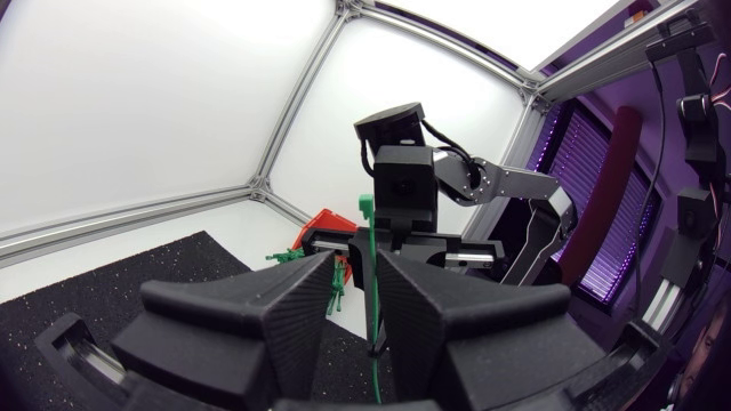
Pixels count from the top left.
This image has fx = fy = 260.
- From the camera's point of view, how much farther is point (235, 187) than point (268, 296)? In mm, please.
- Approximately 740 millimeters.
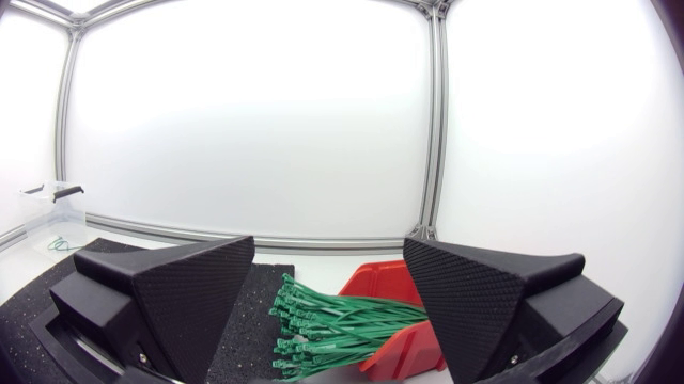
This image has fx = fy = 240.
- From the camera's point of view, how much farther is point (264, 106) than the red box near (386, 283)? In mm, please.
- Approximately 244 millimeters.
